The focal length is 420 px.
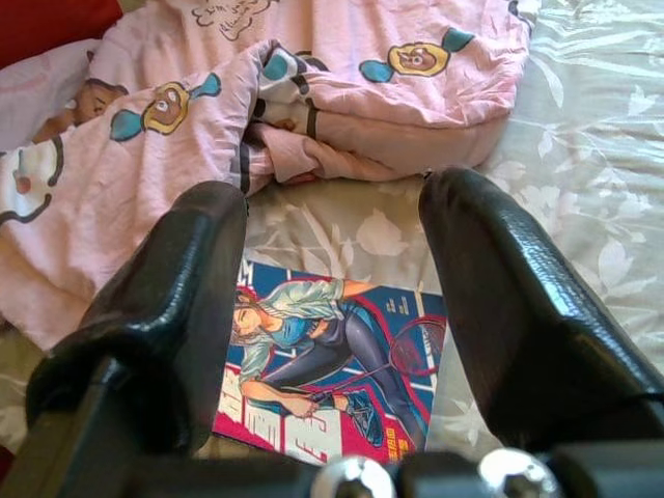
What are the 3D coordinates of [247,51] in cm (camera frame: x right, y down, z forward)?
(-8.5, -20.9, 44.1)

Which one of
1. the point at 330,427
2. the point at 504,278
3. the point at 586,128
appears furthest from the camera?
the point at 586,128

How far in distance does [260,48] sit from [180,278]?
44.1 centimetres

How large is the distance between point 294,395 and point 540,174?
1.069 ft

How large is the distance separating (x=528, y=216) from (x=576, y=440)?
0.04 m

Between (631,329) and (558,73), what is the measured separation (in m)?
0.34

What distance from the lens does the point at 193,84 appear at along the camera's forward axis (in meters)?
0.44

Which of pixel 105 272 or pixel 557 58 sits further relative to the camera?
pixel 557 58

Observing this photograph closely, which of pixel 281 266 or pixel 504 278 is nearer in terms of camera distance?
pixel 504 278

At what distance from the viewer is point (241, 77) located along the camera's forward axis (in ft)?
1.40

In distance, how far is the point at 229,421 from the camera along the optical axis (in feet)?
1.04

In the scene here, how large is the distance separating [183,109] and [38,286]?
21.7 cm

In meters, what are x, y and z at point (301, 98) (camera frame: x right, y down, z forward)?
(-0.026, -0.151, 0.423)

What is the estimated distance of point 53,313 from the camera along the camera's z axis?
1.198 ft

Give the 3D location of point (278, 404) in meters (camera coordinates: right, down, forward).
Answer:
(-0.038, 0.123, 0.321)

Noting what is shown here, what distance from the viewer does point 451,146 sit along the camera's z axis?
0.40 meters

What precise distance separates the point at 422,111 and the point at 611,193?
0.666ft

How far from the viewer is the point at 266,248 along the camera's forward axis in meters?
0.41

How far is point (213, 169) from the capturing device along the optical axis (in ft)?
1.26

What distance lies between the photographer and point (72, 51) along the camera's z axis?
0.62 meters

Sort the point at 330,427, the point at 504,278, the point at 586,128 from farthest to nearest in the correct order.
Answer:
the point at 586,128 → the point at 330,427 → the point at 504,278

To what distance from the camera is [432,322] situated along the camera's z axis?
0.33 meters
